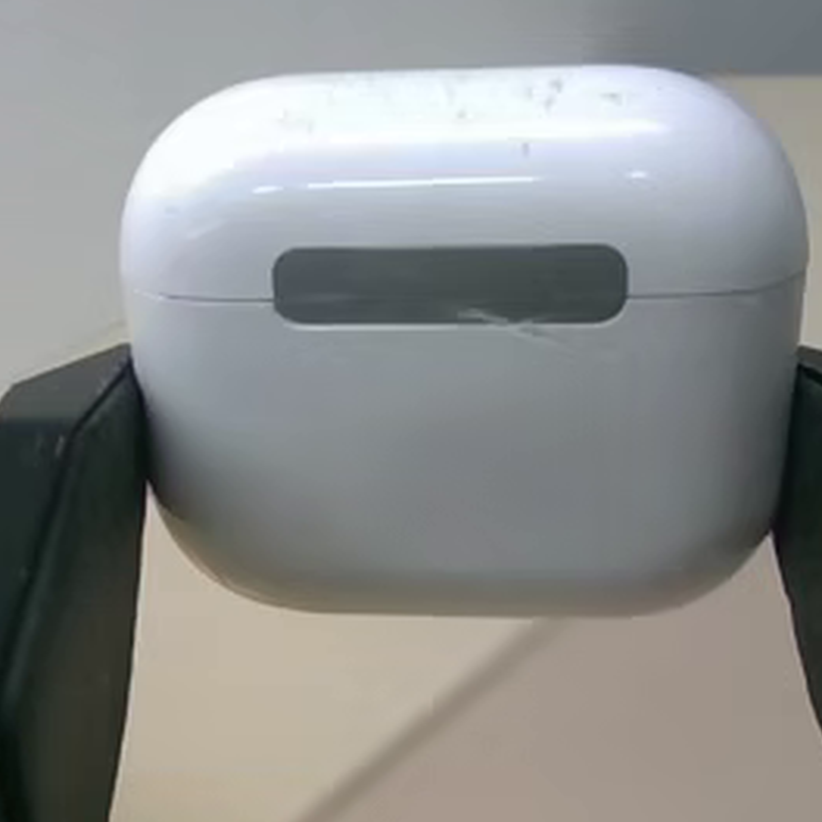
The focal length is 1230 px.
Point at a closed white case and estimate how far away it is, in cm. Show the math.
Location: (462, 334)
Edges: (132, 340), (798, 340)
Size in pixels = 798 − 132 = 666 px
True size ≈ 4.8 cm
Depth = focal length × true size / size in pixels = 1230 × 4.8 / 666 = 8.9 cm
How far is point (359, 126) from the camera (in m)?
0.086
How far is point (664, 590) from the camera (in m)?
0.090
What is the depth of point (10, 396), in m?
0.088
